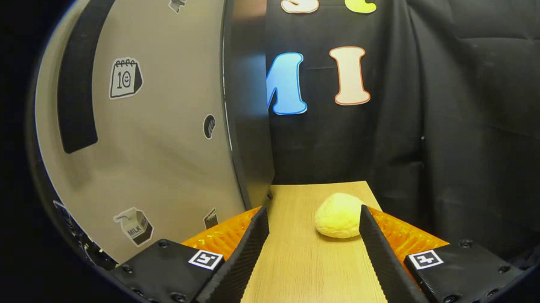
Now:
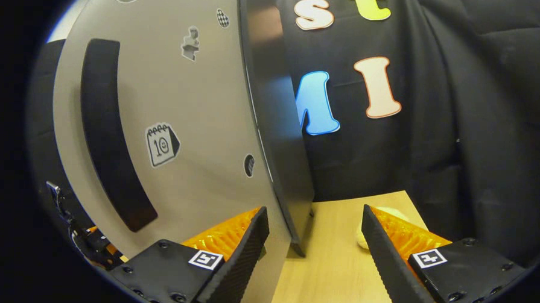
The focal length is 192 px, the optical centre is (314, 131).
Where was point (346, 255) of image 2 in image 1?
[305, 241]
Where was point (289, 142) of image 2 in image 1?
[255, 118]
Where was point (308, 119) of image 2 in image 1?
[276, 98]
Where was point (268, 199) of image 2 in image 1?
[226, 167]
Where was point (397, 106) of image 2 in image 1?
[367, 96]
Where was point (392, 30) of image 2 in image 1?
[374, 24]
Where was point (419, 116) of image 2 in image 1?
[387, 109]
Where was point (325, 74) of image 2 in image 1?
[299, 57]
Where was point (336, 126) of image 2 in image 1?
[303, 108]
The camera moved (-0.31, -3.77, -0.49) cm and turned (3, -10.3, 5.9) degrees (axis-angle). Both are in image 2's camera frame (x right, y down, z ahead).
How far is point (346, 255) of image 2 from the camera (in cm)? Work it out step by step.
Match in image 1: (305, 241)
Lens distortion: too large to triangulate
Depth by eye ≈ 43.5 cm
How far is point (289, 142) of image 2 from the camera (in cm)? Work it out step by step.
Match in image 1: (255, 118)
Lens distortion: small
Corrected for the turn = (255, 118) rotated by (-3, 10.3, -5.9) degrees = (291, 133)
Disparity in y = 133 − 142 = -9 px, too small to triangulate
Depth by eye ≈ 50.6 cm
